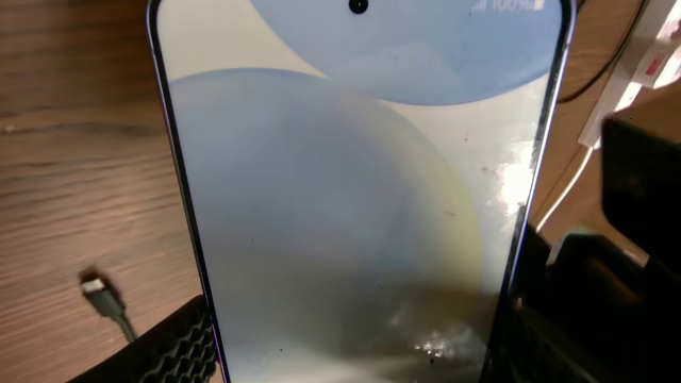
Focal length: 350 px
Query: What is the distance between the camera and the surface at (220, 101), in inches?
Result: Roughly 2.5 inches.
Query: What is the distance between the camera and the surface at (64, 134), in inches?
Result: Roughly 5.1 inches.
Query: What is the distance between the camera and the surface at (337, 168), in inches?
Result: Roughly 2.7 inches.
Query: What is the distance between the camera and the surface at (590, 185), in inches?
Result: Roughly 26.2 inches.
